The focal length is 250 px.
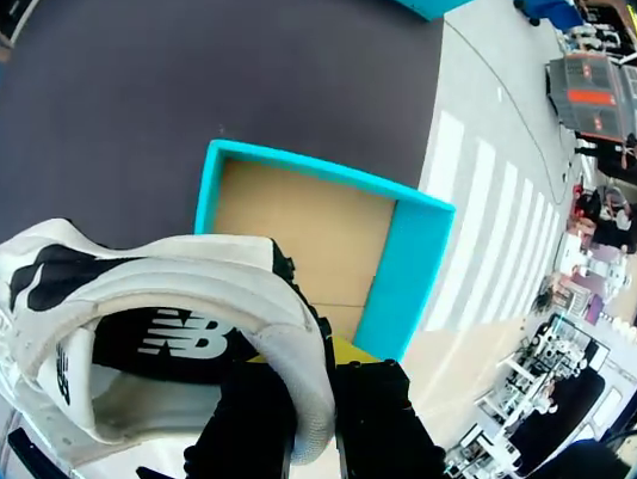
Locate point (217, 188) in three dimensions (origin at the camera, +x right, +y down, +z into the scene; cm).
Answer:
(-13.3, -6.8, 30.9)

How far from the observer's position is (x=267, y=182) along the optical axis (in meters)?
0.349

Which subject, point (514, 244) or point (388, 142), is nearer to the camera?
point (388, 142)

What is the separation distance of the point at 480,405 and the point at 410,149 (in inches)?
189.95

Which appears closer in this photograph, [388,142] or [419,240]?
[419,240]

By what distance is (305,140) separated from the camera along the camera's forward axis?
353 mm

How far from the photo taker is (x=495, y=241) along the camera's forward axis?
1.205m

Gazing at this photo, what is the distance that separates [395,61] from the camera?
0.354 meters

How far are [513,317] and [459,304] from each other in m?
1.623

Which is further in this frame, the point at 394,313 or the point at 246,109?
the point at 394,313

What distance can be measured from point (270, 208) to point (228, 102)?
0.558 feet

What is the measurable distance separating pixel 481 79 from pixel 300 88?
0.595m

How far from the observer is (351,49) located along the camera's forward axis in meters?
0.328

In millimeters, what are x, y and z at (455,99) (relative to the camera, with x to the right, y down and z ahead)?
(378, -389, 544)

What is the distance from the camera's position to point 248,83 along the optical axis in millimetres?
303

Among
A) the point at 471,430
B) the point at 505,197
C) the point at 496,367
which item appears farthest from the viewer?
the point at 471,430

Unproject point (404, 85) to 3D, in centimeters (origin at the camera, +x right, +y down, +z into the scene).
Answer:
(15.6, -27.8, 37.3)

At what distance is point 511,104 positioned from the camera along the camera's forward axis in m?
0.611

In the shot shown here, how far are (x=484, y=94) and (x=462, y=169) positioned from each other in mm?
292

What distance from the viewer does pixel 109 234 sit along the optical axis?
291 mm

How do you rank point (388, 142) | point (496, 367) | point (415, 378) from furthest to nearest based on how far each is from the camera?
point (496, 367), point (415, 378), point (388, 142)

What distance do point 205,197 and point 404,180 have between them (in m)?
0.340

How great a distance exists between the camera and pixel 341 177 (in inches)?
11.05
